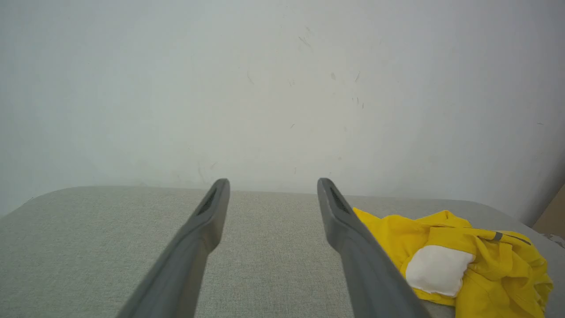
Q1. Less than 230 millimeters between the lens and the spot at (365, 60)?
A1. no

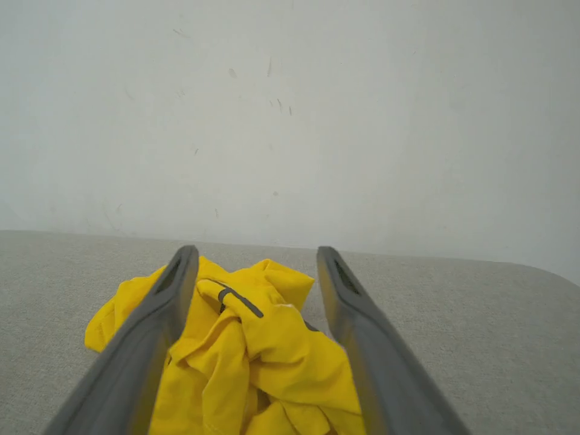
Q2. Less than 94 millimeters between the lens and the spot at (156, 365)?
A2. yes

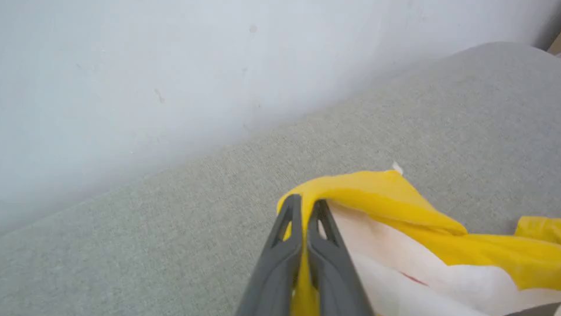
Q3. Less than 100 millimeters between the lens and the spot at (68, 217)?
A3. no

